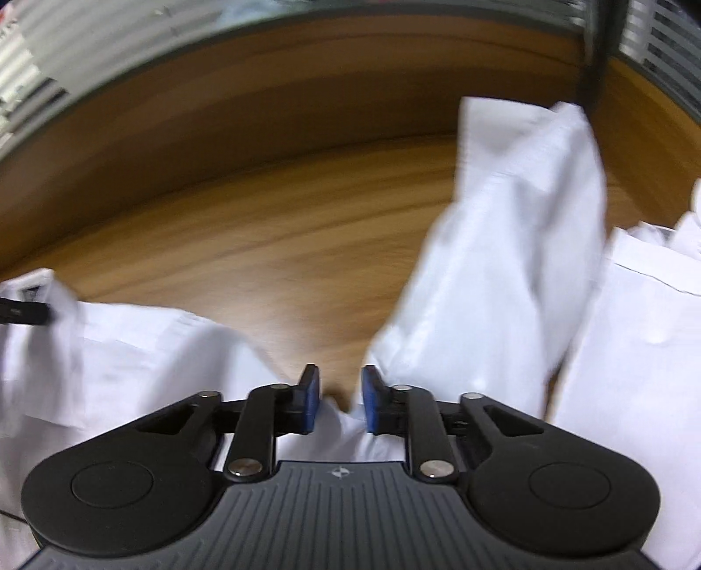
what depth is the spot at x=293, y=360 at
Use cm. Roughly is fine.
21cm.
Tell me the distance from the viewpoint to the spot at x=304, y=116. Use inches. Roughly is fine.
11in.
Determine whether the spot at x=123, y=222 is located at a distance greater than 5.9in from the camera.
Yes.
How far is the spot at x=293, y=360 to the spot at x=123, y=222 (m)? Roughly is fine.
0.27m.
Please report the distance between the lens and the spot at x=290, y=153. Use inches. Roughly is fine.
12in.
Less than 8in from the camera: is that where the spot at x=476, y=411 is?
Yes.
